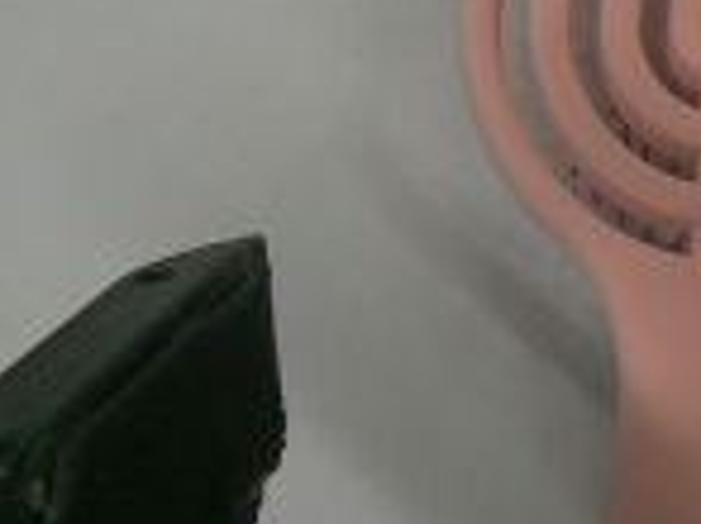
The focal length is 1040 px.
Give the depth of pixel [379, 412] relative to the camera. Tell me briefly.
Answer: The distance between the lens and pixel [379, 412] is 16.3 cm.
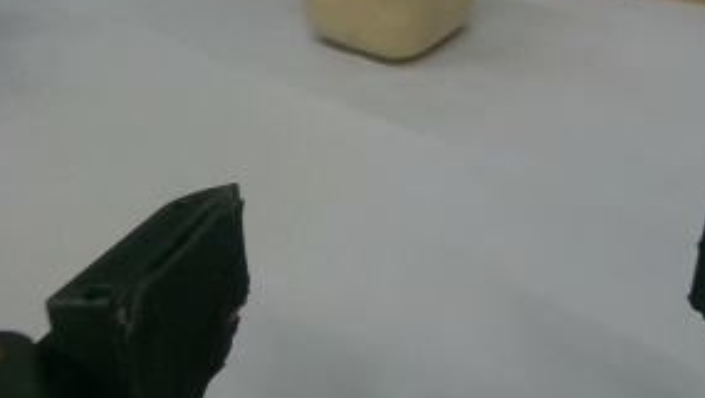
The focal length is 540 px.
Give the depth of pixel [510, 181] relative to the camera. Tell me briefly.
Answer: The distance between the lens and pixel [510, 181] is 21.7 cm.
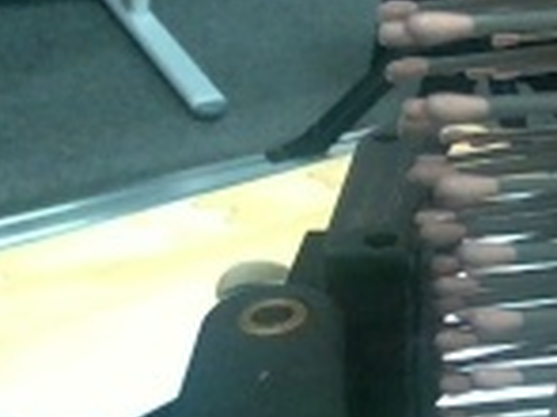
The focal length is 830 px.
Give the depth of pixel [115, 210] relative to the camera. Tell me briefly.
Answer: The distance between the lens and pixel [115, 210] is 139.2 cm.
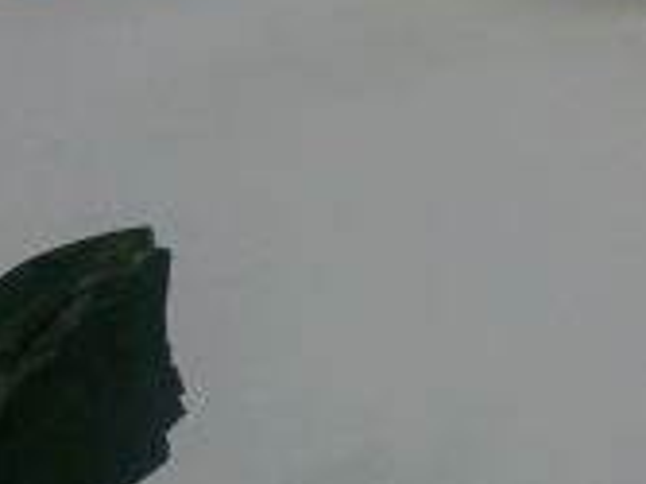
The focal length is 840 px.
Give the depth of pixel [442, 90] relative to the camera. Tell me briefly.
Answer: The distance between the lens and pixel [442, 90] is 29.4 cm.
